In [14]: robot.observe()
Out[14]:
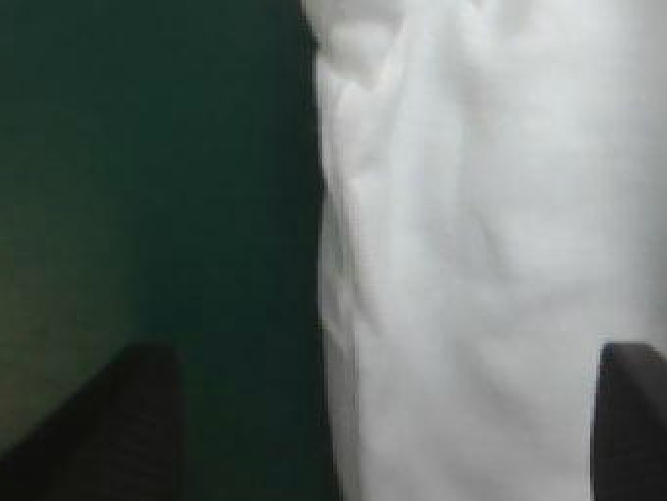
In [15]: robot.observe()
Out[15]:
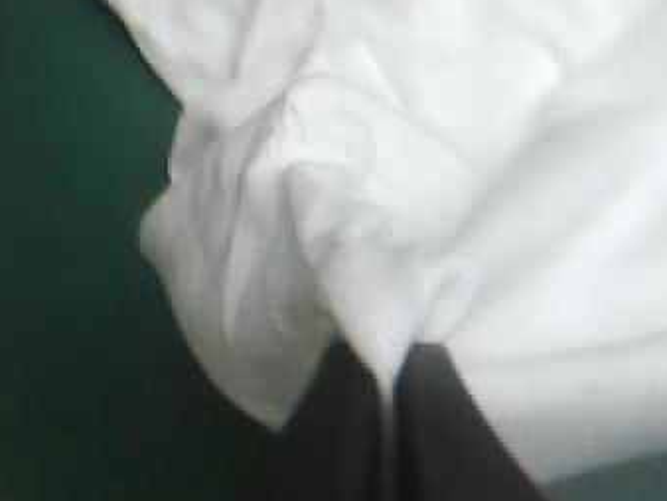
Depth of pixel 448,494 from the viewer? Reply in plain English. Along the camera's viewing axis, pixel 448,494 is 85mm out.
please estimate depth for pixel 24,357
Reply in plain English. Pixel 24,357 is at a depth of 288mm.
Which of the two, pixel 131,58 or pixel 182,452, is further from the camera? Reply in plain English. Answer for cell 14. Checking pixel 131,58 against pixel 182,452, the farther from the camera turns out to be pixel 131,58.
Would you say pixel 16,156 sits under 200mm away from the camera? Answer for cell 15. nope
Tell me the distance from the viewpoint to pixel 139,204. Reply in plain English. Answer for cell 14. The z-distance from the camera to pixel 139,204 is 147mm.
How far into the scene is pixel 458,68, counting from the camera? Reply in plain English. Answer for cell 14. In camera coordinates, pixel 458,68 has a depth of 135mm.
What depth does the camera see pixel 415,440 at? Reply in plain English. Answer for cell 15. The distance between the lens and pixel 415,440 is 94mm.
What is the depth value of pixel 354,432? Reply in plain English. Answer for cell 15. Pixel 354,432 is at a depth of 95mm.
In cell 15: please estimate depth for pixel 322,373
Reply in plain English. The camera's distance to pixel 322,373 comes out to 108mm.
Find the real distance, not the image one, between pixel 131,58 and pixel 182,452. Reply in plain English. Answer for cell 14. Pixel 131,58 and pixel 182,452 are 58mm apart.
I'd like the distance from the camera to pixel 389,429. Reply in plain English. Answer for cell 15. The camera is separated from pixel 389,429 by 105mm.
